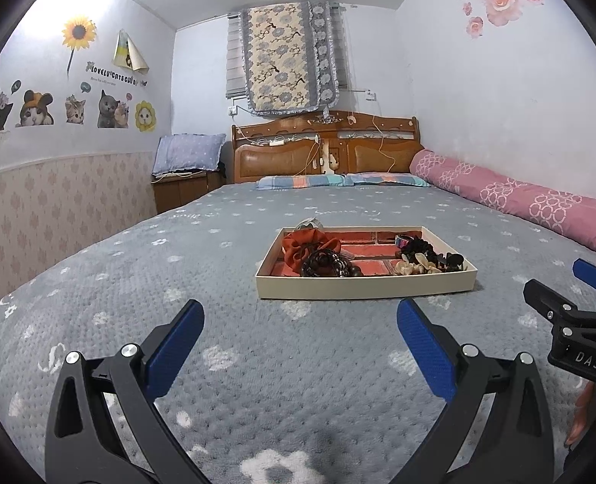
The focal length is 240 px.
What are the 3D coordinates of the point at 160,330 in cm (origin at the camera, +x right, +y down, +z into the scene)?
(-5.5, 3.6, 7.8)

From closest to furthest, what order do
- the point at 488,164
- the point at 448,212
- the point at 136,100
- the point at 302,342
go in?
the point at 302,342 < the point at 448,212 < the point at 488,164 < the point at 136,100

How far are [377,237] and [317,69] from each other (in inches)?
79.20

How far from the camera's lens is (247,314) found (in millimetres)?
289

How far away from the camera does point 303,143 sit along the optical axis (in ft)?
6.443

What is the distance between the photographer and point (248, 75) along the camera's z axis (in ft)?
5.809

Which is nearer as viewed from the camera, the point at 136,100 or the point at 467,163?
the point at 467,163

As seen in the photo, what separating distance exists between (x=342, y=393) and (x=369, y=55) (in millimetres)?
2623

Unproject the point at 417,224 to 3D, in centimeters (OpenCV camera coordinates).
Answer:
(35.8, -5.1, 64.0)

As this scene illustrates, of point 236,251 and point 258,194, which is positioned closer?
point 236,251

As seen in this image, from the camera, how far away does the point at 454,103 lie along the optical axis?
1238mm

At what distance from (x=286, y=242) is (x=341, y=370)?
0.244m

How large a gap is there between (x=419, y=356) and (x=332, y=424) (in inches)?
4.05

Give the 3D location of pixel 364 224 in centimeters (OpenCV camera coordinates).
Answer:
(19.0, -4.9, 65.5)

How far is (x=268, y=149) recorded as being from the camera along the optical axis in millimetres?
1984

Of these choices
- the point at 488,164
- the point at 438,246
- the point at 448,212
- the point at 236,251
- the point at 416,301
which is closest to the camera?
the point at 416,301

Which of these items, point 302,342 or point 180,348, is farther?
point 302,342

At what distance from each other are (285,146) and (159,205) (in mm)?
1280

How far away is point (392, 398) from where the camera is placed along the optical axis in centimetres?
15.1

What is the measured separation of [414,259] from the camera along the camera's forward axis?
1.256 ft

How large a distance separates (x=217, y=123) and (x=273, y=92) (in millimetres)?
630

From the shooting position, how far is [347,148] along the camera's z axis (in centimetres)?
194.2

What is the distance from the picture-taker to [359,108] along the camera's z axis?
6.311ft
